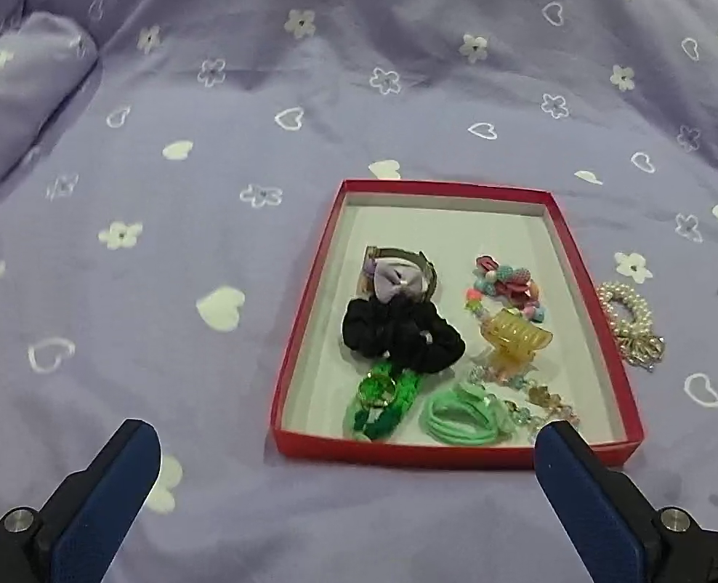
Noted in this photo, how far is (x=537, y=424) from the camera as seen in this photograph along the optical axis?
0.245m

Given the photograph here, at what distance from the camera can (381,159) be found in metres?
0.500

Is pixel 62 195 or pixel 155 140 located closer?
pixel 62 195

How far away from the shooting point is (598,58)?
0.547 m

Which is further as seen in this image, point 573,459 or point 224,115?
point 224,115

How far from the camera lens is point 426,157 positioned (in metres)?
0.501

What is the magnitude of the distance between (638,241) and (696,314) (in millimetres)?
105

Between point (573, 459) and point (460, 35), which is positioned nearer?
point (573, 459)

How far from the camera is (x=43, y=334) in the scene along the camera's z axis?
283 millimetres

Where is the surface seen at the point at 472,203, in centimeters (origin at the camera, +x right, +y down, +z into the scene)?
(11.4, -8.9, 43.6)

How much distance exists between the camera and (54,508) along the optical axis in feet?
0.208

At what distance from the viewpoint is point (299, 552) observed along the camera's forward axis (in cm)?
17.1

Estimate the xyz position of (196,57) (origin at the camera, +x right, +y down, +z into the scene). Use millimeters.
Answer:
(-227, -333, 544)

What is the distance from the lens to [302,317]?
0.980ft

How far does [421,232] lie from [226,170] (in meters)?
0.221

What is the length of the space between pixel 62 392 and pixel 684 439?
411 mm

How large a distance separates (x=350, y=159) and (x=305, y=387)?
0.301 metres
